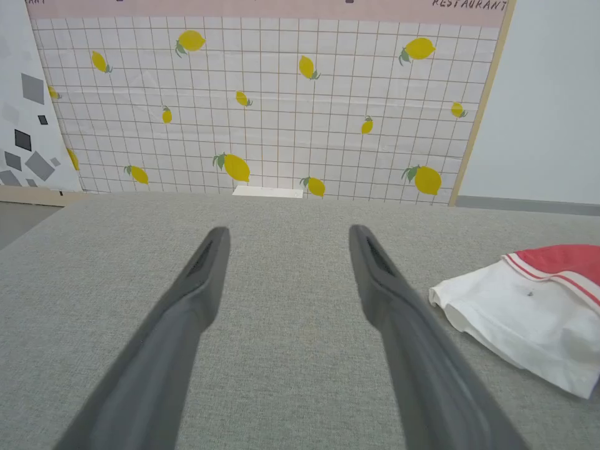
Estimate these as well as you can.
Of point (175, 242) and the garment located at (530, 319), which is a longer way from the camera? Farther: point (175, 242)
